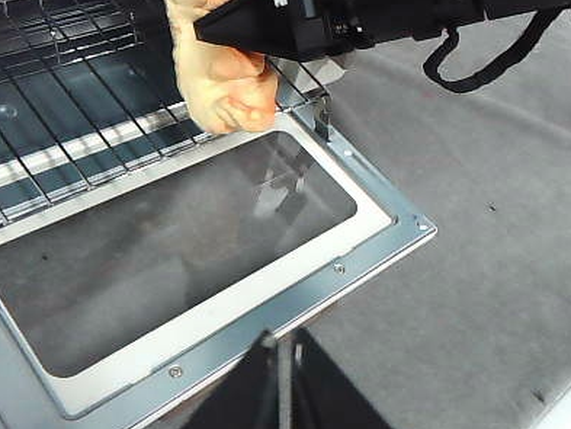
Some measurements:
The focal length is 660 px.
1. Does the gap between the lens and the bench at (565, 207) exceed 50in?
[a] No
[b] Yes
[a]
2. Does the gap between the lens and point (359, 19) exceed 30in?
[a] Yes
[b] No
[b]
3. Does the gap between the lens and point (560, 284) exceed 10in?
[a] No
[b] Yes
[b]
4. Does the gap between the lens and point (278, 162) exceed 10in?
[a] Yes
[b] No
[a]
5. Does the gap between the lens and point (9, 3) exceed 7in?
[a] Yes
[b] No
[a]
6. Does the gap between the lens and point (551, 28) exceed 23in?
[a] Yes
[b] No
[a]
